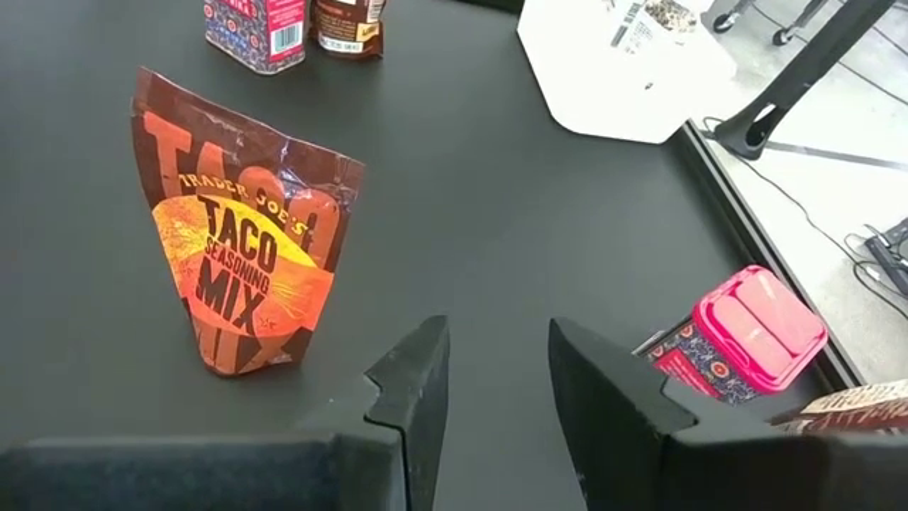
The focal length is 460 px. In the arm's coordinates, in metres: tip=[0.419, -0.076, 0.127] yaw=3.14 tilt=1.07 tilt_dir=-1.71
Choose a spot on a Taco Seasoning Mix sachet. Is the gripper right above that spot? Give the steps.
Taco Seasoning Mix sachet: pixel (250, 190)
Going straight down, the gripper lands at: (411, 479)
Offset right in the picture ≈ -0.075 m
Offset up in the picture ≈ 0.059 m
Picture right, in the arm's axes = (cos(yaw), sin(yaw)) = (cos(3.14), sin(3.14)) = (-1.000, 0.002)
Picture up, in the arm's axes = (-sin(yaw), cos(yaw)) = (-0.002, -1.000)
Move = offset right · picture right + offset up · picture up = -0.075 · (-1.000, 0.002) + 0.059 · (-0.002, -1.000) = (0.075, -0.059) m
Target = tip + move = (0.419, -0.076) + (0.075, -0.059) = (0.494, -0.135) m
Length of the move = √(0.075² + (-0.059)²) = 0.095 m
Lined up (within 0.02 m)? 0.095 ≥ 0.02, so no
